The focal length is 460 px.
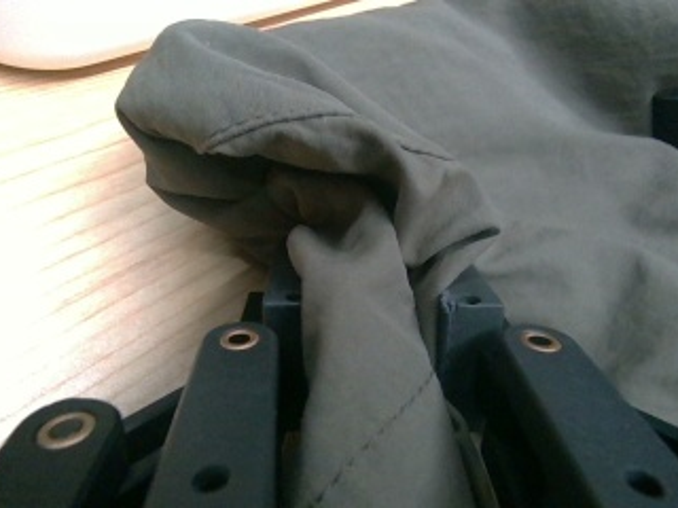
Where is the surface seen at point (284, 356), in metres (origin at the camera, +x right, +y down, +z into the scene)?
(-0.009, 0.018, 0.079)

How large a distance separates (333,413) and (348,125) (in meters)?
0.05

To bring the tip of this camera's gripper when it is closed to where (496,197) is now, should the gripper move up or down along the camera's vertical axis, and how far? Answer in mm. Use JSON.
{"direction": "up", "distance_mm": 22}

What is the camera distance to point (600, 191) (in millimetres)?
135

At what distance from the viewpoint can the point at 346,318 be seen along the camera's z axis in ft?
0.23

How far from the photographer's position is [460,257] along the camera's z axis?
8.7 centimetres

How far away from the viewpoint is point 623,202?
0.446 ft

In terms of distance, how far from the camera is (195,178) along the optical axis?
8.8 centimetres

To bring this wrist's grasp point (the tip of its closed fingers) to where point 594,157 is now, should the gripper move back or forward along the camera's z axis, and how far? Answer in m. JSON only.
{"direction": "forward", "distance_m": 0.026}

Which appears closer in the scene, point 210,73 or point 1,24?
point 210,73

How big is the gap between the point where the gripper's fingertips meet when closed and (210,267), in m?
0.04

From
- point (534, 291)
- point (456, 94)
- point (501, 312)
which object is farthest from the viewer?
point (456, 94)

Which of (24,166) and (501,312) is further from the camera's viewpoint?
(24,166)

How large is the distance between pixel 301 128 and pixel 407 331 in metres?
0.04

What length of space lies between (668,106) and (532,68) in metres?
0.05

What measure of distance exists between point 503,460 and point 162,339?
2.97 inches

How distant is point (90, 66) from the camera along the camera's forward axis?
0.14 metres

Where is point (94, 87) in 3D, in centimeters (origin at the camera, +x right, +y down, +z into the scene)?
(-7.6, -5.2, 13.9)

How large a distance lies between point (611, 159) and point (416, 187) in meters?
0.09

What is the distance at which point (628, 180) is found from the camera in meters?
0.14

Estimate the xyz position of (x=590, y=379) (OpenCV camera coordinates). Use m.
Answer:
(0.035, 0.018, 0.065)

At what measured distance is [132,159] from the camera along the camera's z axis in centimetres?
12.9

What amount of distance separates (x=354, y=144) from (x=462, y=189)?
0.02 meters

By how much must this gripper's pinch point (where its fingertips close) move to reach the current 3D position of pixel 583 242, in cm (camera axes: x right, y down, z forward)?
(5.7, -1.0, 0.4)

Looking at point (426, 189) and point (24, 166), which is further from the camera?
point (24, 166)

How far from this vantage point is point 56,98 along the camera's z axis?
0.438 ft

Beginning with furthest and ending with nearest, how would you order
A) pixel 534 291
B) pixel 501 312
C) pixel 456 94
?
1. pixel 456 94
2. pixel 534 291
3. pixel 501 312
